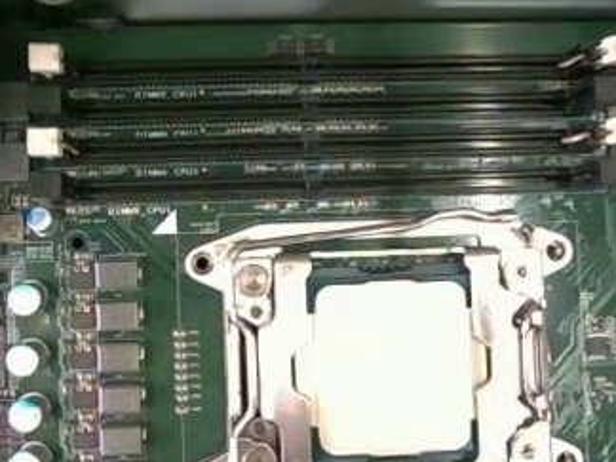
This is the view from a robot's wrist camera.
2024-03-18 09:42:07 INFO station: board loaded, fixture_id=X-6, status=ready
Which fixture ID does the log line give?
X-6
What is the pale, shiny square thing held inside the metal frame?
A CPU
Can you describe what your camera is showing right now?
I see a close-up of a green computer motherboard, with a processor held in a metal socket frame, memory slots above it and a column of round capacitors on the left.
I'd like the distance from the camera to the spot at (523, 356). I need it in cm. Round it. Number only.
20
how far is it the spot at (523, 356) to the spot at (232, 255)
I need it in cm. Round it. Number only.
8
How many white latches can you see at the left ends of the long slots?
Two
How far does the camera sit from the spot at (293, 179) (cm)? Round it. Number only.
20
